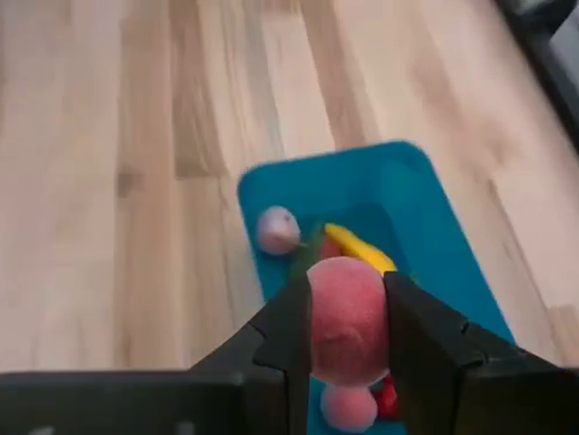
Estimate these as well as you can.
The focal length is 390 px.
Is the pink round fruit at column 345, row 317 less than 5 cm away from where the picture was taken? no
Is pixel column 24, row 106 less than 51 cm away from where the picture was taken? yes
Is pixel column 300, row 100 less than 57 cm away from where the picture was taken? yes
